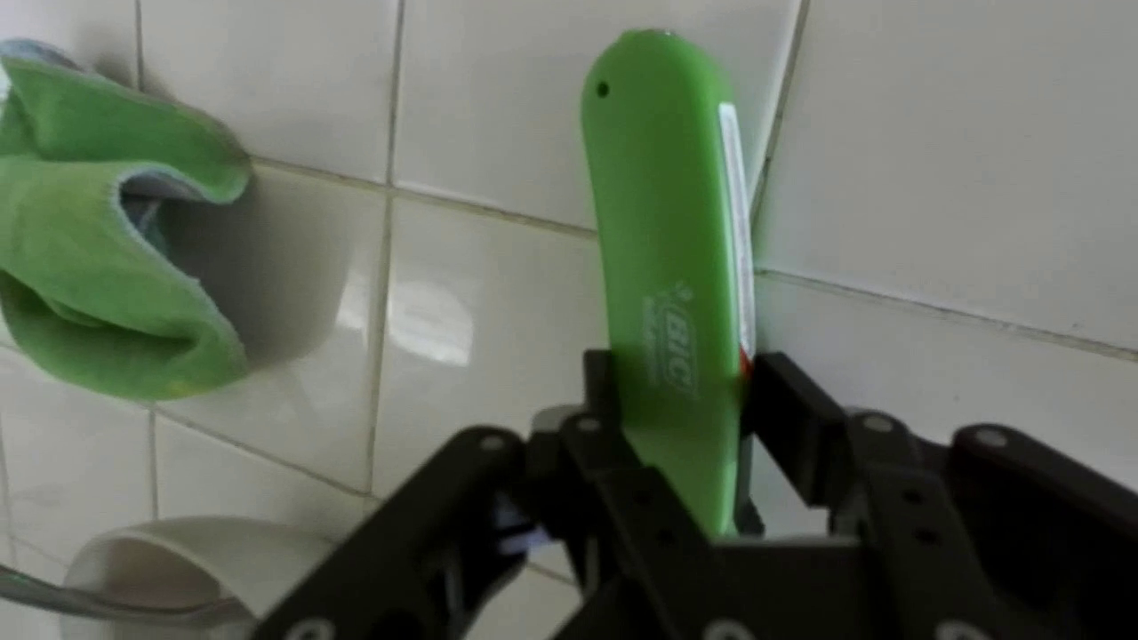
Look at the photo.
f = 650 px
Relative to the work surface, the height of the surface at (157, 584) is 5 centimetres.
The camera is 17 centimetres above the work surface.
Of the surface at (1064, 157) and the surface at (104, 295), the surface at (104, 295) is higher.
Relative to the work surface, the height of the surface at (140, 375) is 3 centimetres.
